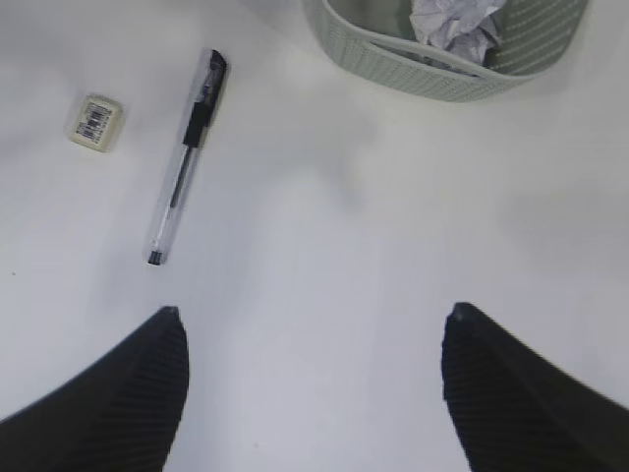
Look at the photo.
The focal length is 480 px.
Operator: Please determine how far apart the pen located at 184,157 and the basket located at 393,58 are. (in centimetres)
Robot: 15.3 cm
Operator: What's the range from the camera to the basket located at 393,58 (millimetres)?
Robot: 268 mm
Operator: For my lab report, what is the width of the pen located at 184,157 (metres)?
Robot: 0.017 m
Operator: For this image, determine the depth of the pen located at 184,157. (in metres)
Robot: 0.327 m
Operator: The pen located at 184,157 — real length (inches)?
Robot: 5.9 in
